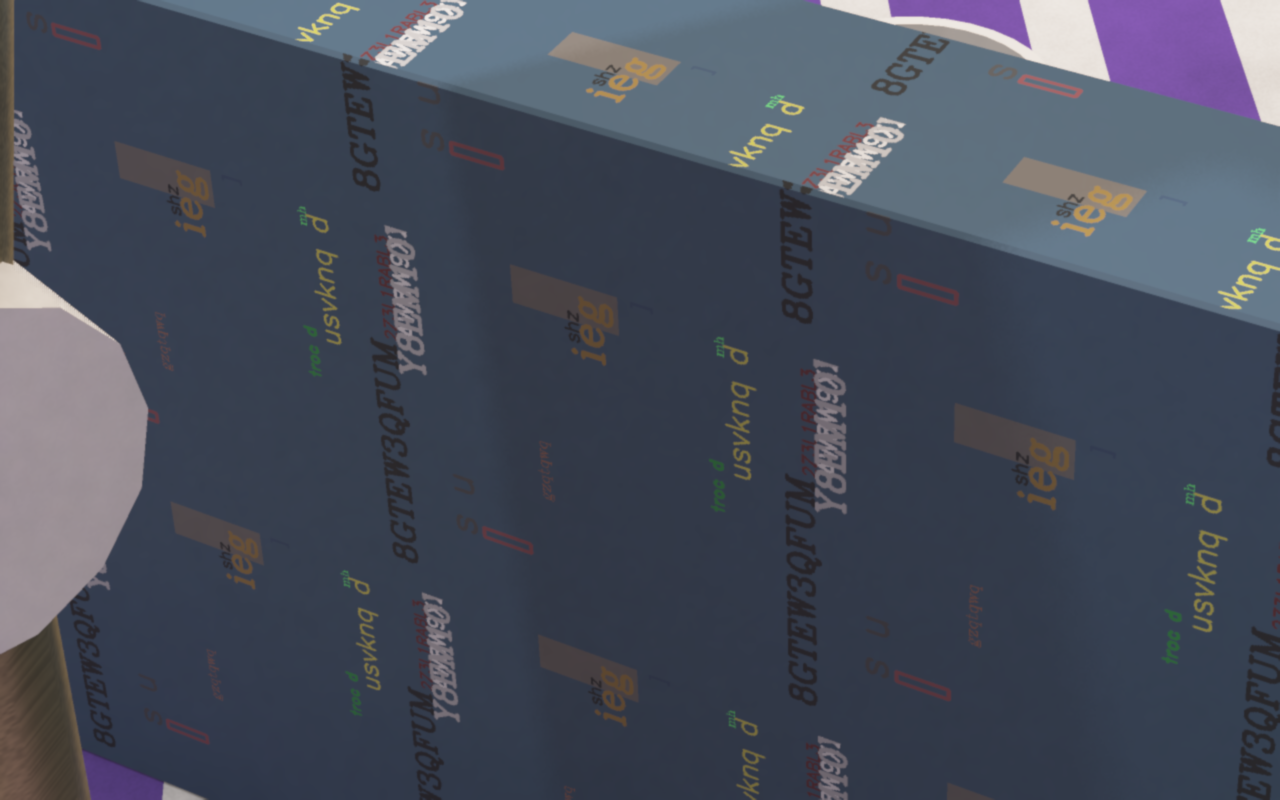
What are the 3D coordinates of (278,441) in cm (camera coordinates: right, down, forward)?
(-6.8, 0.8, 65.9)

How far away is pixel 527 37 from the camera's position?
595mm

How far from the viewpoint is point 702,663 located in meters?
0.633

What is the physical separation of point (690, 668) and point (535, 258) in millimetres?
86

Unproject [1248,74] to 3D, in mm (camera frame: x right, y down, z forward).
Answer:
(163, -87, 944)

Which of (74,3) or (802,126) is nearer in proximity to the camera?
(802,126)

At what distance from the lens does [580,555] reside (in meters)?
0.633

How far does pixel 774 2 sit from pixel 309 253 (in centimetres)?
9.5

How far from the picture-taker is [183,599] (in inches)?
27.67

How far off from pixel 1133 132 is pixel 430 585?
0.558ft

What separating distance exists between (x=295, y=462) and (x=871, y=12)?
1.185ft

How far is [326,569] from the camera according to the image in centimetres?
67.4

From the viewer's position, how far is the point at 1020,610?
58.4 cm

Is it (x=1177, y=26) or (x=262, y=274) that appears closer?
(x=262, y=274)

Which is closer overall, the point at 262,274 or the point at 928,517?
the point at 928,517

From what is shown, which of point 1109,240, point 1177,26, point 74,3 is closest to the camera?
point 1109,240

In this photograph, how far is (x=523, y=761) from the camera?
0.675 meters

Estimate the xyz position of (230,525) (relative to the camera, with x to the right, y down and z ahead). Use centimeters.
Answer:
(-7.9, 2.4, 68.1)

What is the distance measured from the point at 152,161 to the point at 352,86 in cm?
5.5

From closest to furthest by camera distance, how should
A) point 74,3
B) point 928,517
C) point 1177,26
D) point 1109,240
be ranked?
point 1109,240 < point 928,517 < point 74,3 < point 1177,26

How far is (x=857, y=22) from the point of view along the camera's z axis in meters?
0.595

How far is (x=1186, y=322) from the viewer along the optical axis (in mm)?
532

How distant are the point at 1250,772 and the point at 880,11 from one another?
0.434 meters
